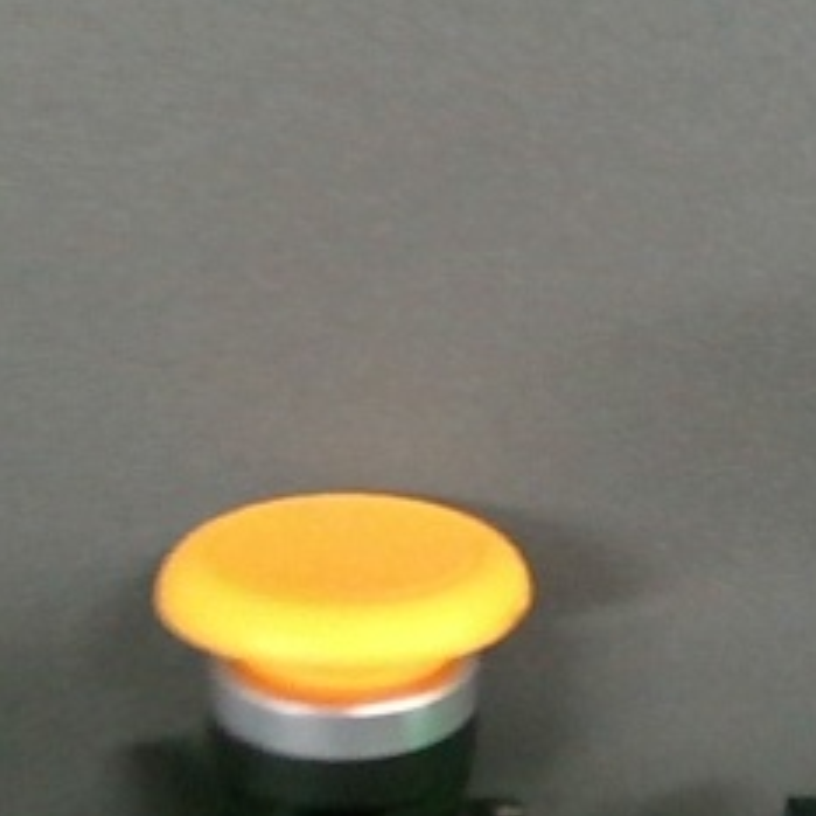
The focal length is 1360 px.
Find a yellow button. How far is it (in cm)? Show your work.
Position in the image: (337, 593)
Edge pixels: (155, 598), (530, 598)
Apparent size = 530 - 155 = 375 px
Actual size ≈ 4.1 cm
Depth = focal length × actual size / apparent size = 1360 × 4.1 / 375 = 14.9 cm
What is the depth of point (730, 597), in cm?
16.8
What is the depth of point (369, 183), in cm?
15.9
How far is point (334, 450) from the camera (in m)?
0.164
